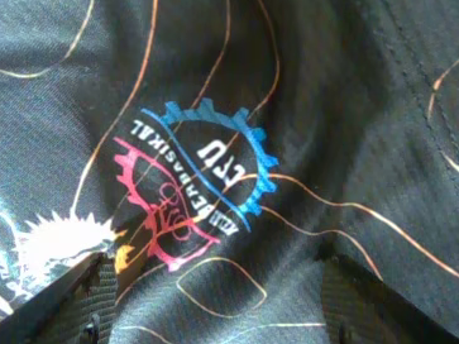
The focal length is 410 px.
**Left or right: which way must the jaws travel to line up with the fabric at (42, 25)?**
left

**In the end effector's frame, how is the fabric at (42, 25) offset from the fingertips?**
3.6cm left, 5.5cm up, 1.2cm forward

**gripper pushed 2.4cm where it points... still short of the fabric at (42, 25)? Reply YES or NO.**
NO

